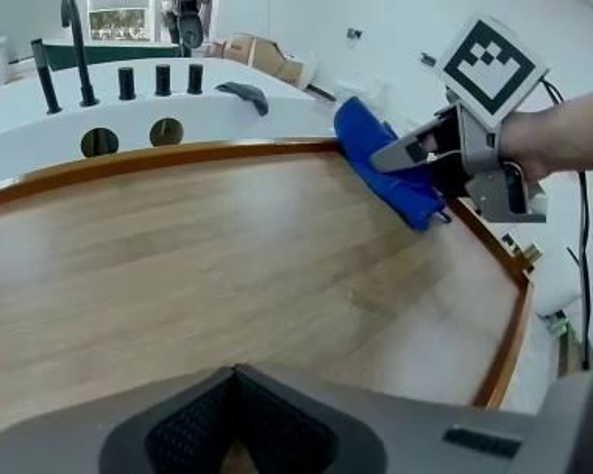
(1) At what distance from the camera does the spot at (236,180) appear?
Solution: It's roughly 0.188 m from the lens.
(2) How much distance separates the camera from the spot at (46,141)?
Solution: 0.361 m or so.
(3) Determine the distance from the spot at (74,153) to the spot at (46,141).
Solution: Approximately 0.085 m.
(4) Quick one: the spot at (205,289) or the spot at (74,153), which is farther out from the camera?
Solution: The spot at (74,153) is the more distant one.
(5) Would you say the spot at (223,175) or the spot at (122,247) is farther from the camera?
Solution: It's the spot at (223,175).
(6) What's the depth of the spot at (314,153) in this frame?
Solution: I'd estimate 0.272 m.
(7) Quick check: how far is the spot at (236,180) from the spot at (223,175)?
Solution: Just about 0.011 m.
